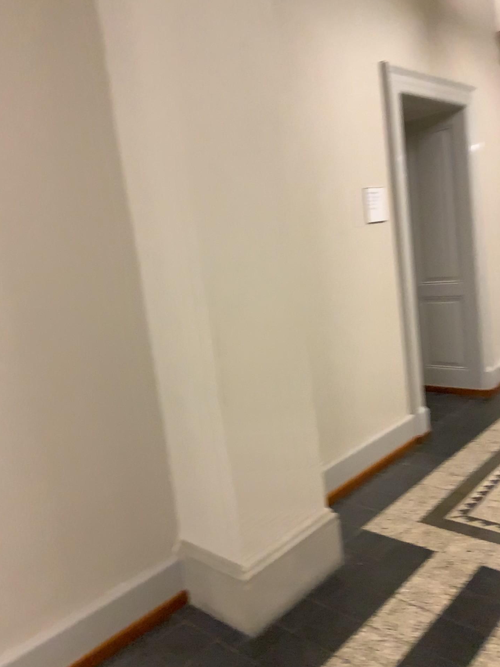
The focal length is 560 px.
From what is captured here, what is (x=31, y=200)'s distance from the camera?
74.7 inches

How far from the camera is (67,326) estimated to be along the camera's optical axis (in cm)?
200

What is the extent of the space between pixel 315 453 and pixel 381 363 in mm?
1220

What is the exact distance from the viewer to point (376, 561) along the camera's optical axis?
2.51 metres

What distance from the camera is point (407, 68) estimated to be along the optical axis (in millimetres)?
3615

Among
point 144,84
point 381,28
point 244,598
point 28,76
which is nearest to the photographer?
point 28,76

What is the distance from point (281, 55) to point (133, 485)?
1800mm

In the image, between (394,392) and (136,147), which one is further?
(394,392)

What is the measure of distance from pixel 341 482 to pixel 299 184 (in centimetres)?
174

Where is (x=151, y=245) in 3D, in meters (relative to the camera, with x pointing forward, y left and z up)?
(2.20, 0.39, 0.35)

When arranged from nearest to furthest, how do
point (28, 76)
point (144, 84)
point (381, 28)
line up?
point (28, 76) < point (144, 84) < point (381, 28)

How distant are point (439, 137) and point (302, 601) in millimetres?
3820

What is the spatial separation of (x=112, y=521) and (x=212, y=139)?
4.82 ft

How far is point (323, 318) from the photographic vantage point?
9.20 ft

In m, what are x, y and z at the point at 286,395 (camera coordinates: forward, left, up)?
(2.26, -0.15, -0.25)

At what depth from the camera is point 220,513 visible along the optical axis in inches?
88.1

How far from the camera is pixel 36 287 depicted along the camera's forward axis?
6.28ft

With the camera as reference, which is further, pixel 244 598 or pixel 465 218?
pixel 465 218

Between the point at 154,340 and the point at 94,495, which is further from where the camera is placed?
the point at 154,340

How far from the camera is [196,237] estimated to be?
6.52 feet

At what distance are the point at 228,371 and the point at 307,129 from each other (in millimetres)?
1518

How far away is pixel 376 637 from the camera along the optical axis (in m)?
2.05

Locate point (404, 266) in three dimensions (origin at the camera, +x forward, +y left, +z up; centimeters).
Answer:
(362, -101, 44)
